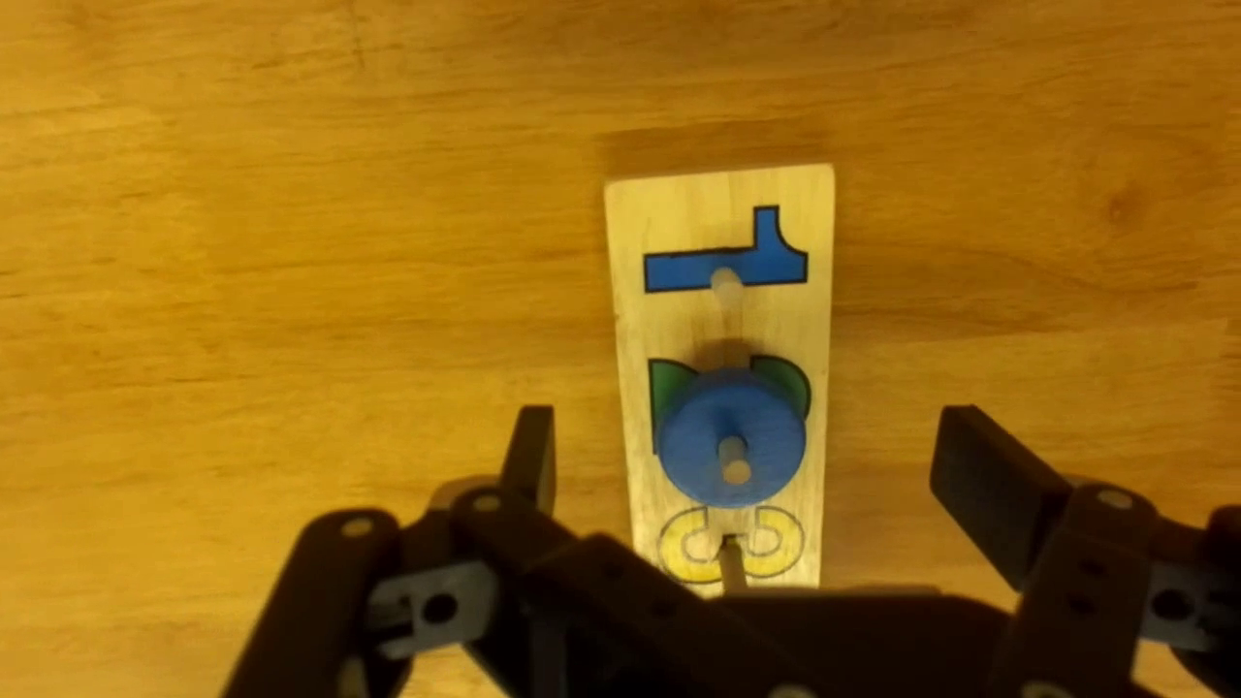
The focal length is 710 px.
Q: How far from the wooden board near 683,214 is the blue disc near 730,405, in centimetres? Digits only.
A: 5
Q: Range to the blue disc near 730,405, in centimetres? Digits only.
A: 17
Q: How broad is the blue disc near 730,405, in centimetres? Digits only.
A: 4
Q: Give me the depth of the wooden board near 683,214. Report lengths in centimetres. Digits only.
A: 17
